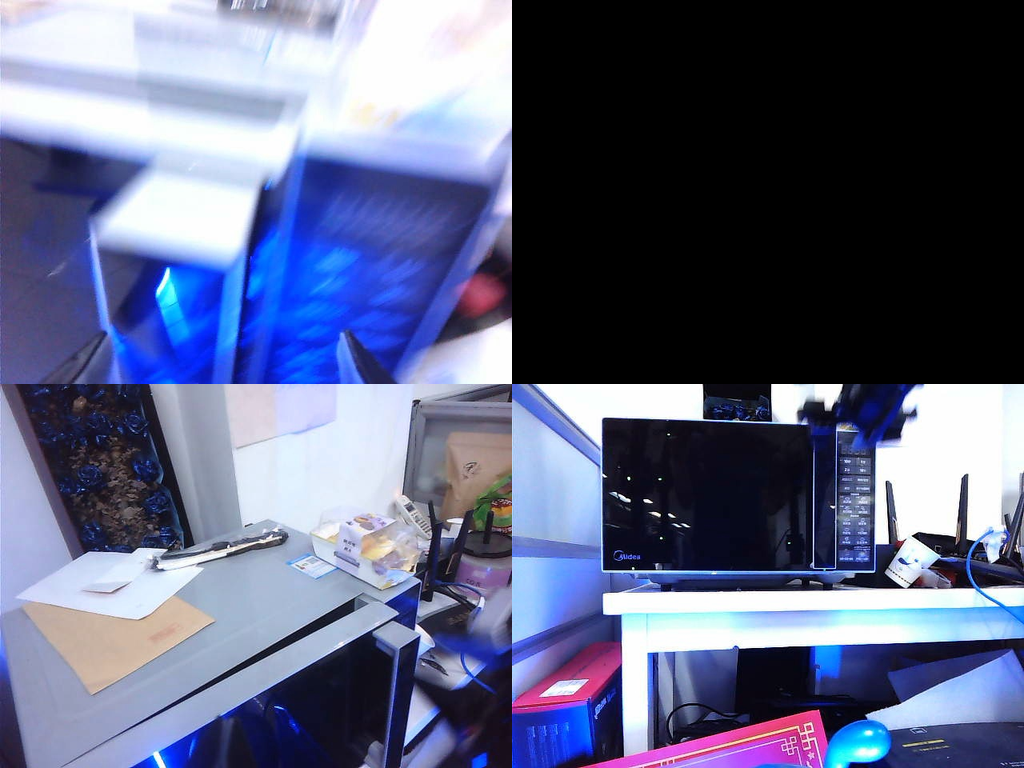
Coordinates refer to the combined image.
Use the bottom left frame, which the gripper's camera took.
When you look at this photo, can you tell me which of the two, pixel column 421, row 414 or pixel column 234, row 582, is positioned farther away from the camera that took it? Use a full sentence.
Comparing pixel column 421, row 414 with pixel column 234, row 582, the object at greater depth is pixel column 421, row 414.
When you look at this photo, can you tell me which of the two, pixel column 472, row 514 or the brown envelope at column 111, row 632, is positioned farther away from the camera that took it? Use a full sentence.
Comparing pixel column 472, row 514 with the brown envelope at column 111, row 632, the object at greater depth is pixel column 472, row 514.
When you look at this photo, can you tell me which of the two, pixel column 298, row 547 or pixel column 448, row 547, is positioned farther away from the camera that took it? Use a full sentence.
Comparing pixel column 298, row 547 with pixel column 448, row 547, the object at greater depth is pixel column 448, row 547.
When you look at this photo, can you tell me which of the two, pixel column 57, row 714 or pixel column 416, row 493, is positioned farther away from the camera that took it? Use a full sentence.
Comparing pixel column 57, row 714 with pixel column 416, row 493, the object at greater depth is pixel column 416, row 493.
How long would a straight line from pixel column 421, row 414 to the brown envelope at column 111, row 632 be? No need to be exact. Use a full sentence.
The Euclidean distance from pixel column 421, row 414 to the brown envelope at column 111, row 632 measures 119 centimetres.
